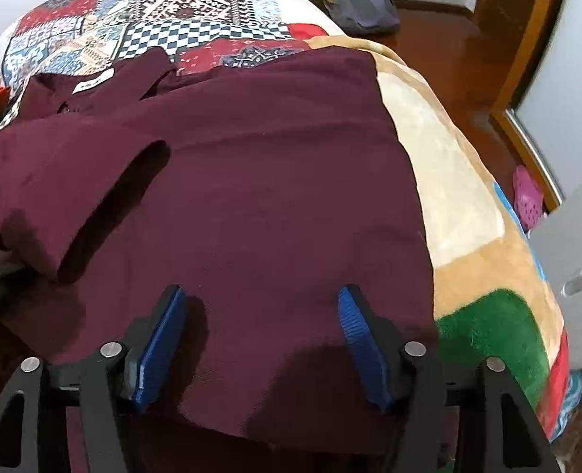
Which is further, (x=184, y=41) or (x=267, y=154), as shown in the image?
(x=184, y=41)

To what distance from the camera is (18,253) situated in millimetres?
108

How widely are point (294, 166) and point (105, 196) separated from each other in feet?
0.343

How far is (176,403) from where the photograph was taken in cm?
9.6

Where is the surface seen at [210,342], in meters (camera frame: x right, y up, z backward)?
(-0.032, -0.044, -0.112)

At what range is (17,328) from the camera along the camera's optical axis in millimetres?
98

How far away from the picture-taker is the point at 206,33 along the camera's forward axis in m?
0.313

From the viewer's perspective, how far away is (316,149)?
0.160 m

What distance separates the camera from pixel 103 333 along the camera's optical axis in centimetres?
10.9

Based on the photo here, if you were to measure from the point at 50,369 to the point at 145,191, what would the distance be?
4.63 inches

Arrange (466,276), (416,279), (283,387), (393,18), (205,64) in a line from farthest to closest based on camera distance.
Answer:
1. (393,18)
2. (205,64)
3. (466,276)
4. (416,279)
5. (283,387)

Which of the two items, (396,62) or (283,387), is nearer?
(283,387)

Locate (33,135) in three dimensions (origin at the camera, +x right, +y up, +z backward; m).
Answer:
(-0.181, 0.070, -0.140)

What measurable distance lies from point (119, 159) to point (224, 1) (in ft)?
1.502

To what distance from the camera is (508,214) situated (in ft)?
0.643

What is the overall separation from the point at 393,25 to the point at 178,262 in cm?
150.8

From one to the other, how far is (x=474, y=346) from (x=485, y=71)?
153.0 centimetres

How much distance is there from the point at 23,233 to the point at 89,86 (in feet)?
0.778

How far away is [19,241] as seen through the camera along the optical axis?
10.9 cm

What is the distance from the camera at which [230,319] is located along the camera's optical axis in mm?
118

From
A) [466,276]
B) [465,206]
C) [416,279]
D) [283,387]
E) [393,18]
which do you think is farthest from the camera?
[393,18]

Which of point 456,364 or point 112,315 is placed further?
point 112,315

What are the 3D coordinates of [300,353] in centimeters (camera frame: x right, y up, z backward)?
(0.4, -4.6, -10.9)
